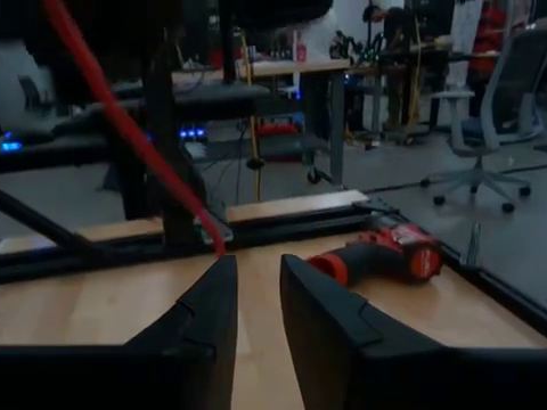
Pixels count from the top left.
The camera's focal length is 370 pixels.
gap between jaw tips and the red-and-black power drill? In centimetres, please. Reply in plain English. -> approx 42.3 centimetres
